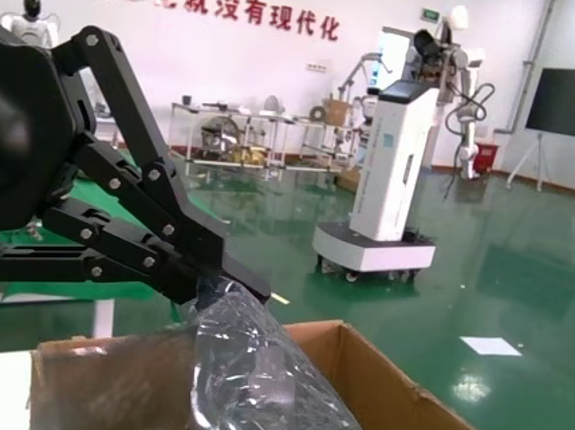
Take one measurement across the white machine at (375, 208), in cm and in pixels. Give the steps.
Real size: about 96.0 cm
Opposite edges: (374, 271), (377, 105)
Size in pixels = sqrt((377 - 374)^2 + (271 - 105)^2) = 166 px
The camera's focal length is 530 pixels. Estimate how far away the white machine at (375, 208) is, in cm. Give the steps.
Distance from the camera = focal length * real size / size in pixels = 530 * 96.0 / 166 = 306.5 cm
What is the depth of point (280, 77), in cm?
578.3
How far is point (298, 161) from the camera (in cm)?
604.2
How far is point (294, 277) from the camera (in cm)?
316.0
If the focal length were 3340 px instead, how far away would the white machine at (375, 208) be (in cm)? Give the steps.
Distance from the camera = focal length * real size / size in pixels = 3340 * 96.0 / 166 = 1931.6 cm
